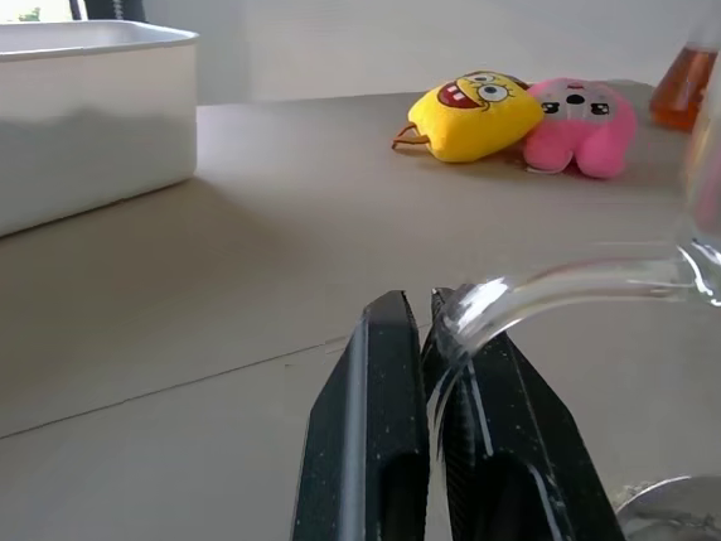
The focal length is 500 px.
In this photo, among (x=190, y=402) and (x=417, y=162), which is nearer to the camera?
(x=190, y=402)

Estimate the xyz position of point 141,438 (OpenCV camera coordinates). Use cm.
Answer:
(-7.0, 5.3, 15.8)

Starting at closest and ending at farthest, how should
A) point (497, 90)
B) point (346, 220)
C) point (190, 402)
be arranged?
point (190, 402)
point (346, 220)
point (497, 90)

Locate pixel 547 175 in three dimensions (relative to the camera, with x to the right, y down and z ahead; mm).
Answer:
(146, -74, 384)

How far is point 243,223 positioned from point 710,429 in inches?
9.48

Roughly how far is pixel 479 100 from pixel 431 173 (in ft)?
0.231

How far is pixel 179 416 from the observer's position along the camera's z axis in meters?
0.167

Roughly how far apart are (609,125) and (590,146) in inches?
0.86

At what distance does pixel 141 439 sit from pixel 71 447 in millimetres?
21

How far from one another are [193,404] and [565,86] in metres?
0.377

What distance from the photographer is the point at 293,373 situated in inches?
7.33

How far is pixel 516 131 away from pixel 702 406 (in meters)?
0.267

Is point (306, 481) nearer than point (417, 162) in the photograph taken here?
Yes

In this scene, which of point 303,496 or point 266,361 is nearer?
point 303,496

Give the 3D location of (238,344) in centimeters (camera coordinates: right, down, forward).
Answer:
(-4.9, 3.0, 20.0)

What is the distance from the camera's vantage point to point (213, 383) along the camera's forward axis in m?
0.181

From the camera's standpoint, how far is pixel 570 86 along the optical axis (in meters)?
0.399

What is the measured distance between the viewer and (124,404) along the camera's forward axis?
16.9 centimetres

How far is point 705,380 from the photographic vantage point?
176mm

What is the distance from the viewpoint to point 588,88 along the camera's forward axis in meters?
0.395

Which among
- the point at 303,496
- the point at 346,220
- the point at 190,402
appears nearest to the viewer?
the point at 303,496

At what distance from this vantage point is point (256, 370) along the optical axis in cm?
18.8

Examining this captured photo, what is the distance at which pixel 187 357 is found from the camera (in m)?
0.192
